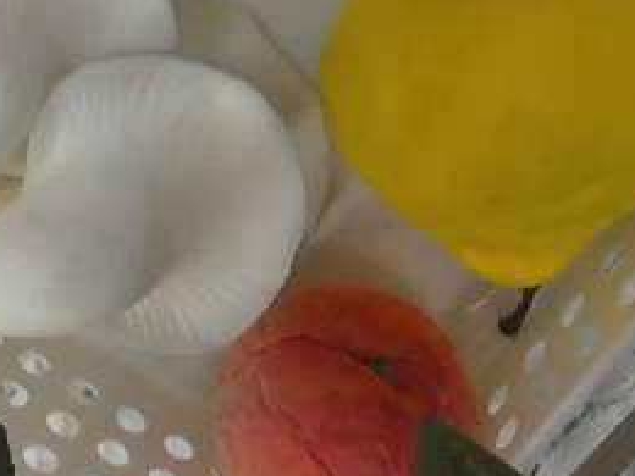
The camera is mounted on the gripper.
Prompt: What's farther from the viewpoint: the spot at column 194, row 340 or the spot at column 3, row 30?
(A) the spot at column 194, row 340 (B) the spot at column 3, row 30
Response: A

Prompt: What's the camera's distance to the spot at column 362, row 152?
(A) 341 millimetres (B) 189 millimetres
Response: B

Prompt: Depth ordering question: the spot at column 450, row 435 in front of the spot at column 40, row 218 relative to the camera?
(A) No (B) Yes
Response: B

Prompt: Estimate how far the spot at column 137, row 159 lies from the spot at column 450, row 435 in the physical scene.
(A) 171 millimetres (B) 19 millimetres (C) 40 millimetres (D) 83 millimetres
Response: D

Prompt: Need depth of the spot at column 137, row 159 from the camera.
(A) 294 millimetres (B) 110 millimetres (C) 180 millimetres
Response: C

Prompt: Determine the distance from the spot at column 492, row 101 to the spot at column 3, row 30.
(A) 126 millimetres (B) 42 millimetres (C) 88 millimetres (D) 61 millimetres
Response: C

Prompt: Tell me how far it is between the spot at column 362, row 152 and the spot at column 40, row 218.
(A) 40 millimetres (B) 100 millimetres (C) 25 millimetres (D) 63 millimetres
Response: D

